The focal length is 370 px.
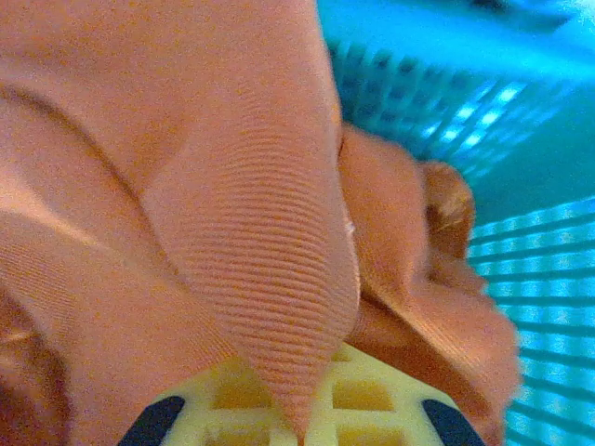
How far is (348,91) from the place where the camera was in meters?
0.16

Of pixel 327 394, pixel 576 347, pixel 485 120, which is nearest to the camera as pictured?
pixel 327 394

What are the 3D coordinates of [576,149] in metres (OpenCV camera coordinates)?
(0.108, -0.029, 0.140)

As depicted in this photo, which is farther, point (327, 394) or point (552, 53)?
point (552, 53)

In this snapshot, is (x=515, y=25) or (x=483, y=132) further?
(x=483, y=132)

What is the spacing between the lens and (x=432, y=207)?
18.6 cm

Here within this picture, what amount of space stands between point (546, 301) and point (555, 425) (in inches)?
1.72

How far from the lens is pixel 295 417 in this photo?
0.199 ft

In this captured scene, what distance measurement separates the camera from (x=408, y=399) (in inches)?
2.47

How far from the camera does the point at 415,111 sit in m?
0.16

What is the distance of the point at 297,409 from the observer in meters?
0.06

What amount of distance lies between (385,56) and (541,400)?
0.14 meters

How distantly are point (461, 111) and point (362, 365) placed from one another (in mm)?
129

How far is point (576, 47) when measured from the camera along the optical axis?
130 millimetres

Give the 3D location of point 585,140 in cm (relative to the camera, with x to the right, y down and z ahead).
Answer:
(10.9, -3.1, 13.7)

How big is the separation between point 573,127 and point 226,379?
15.5cm

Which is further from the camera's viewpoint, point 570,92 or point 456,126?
point 456,126

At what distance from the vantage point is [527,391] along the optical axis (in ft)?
0.46

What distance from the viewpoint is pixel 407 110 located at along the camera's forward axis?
6.49 inches

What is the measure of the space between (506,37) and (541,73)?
1.9cm

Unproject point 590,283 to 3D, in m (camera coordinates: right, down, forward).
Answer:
(0.104, 0.022, 0.129)

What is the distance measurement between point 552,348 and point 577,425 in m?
0.03

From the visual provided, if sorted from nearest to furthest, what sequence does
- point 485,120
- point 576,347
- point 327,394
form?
point 327,394
point 576,347
point 485,120
